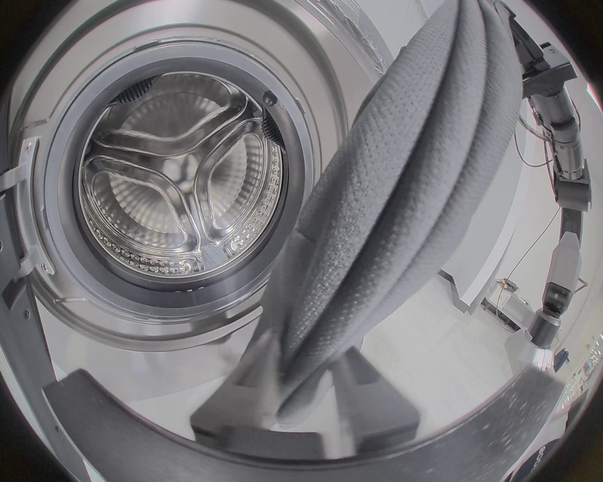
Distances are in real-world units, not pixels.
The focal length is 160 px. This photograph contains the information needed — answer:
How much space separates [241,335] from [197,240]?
1.019 feet

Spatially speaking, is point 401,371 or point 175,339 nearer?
point 175,339

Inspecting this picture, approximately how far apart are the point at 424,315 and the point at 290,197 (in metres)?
1.289

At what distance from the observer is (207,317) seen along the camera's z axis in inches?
8.43

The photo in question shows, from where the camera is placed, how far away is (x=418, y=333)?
74.5 centimetres

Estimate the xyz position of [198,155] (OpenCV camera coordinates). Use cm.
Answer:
(-25.0, -20.7, 32.6)

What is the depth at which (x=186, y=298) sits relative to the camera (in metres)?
0.208

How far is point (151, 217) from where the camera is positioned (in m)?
0.323

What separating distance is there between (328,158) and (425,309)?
54.11 inches

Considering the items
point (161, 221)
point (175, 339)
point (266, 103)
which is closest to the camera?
point (266, 103)

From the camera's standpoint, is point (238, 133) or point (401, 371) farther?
point (401, 371)

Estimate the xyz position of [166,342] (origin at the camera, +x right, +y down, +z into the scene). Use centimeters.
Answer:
(-20.4, 15.5, 17.5)

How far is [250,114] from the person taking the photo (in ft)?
1.150

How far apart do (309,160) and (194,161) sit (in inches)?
12.13

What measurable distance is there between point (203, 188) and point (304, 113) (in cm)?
34.0

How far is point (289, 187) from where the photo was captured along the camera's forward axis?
0.249 meters

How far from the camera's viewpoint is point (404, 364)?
53.6cm

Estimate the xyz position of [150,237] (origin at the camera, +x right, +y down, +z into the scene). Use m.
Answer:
(-0.392, -0.007, 0.330)

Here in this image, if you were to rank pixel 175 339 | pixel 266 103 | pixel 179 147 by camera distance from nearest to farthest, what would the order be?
pixel 266 103 < pixel 175 339 < pixel 179 147

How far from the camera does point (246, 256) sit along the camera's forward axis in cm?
29.8

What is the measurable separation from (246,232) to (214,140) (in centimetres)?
27.4

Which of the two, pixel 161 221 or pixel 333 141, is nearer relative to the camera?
pixel 333 141

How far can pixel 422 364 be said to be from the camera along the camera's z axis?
54.1cm
